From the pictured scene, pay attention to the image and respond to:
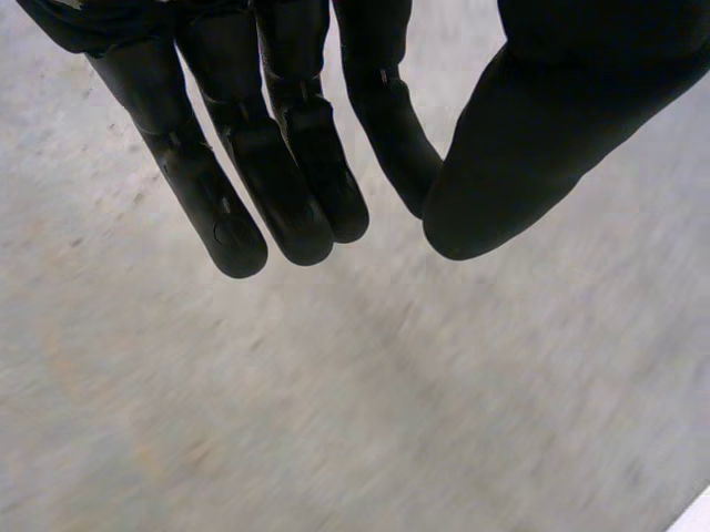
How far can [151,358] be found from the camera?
1.821 feet

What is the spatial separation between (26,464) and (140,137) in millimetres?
467

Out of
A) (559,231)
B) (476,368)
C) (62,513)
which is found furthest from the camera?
(559,231)

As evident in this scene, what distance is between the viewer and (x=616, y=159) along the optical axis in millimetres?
801

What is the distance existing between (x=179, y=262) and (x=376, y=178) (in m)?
0.33

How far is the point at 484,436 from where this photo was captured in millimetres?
579

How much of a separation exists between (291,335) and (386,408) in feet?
0.53

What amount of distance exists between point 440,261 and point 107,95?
0.59 m

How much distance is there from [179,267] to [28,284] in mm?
190

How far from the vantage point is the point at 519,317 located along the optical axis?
0.65 metres

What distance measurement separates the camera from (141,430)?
52.3 cm

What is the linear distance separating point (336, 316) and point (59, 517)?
15.38 inches

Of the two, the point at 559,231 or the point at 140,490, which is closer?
the point at 140,490

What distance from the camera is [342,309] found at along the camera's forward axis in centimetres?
61.6

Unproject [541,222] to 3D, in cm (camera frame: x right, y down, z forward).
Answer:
(31.0, -7.9, 72.3)

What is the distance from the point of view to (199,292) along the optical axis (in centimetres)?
59.6

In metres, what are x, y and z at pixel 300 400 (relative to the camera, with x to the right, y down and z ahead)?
(-0.072, 0.169, 0.562)

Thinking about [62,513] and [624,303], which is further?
[624,303]

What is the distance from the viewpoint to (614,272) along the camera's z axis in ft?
2.32

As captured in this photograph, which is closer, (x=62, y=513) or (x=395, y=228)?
(x=62, y=513)

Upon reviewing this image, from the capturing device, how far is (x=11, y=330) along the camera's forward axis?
543 millimetres

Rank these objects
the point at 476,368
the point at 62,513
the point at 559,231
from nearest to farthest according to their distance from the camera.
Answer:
the point at 62,513, the point at 476,368, the point at 559,231

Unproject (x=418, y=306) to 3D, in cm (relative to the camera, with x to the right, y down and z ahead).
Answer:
(9.1, 5.3, 63.5)
